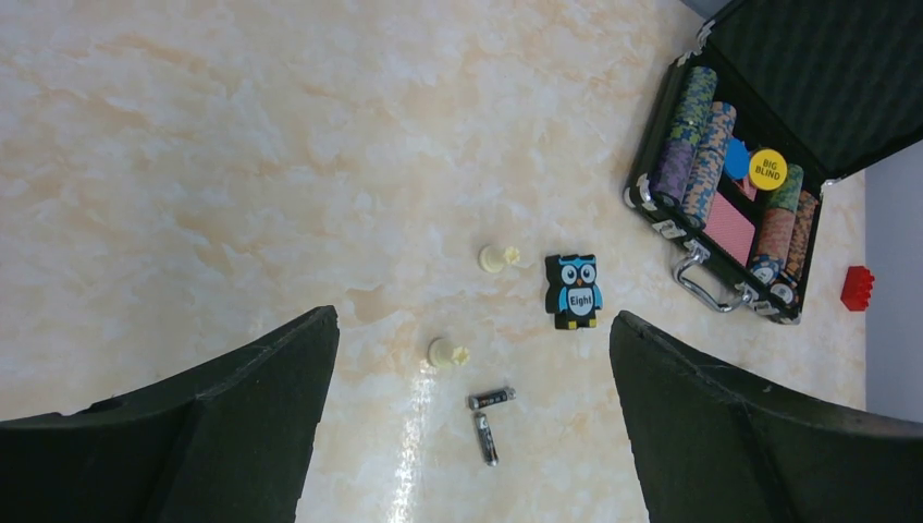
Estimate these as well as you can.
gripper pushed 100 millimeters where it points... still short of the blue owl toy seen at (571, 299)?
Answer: yes
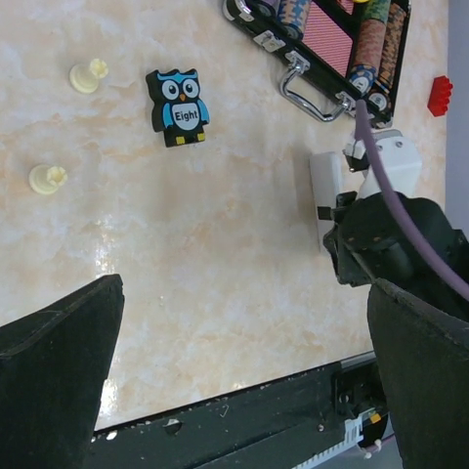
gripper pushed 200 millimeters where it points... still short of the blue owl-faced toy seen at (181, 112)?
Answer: yes
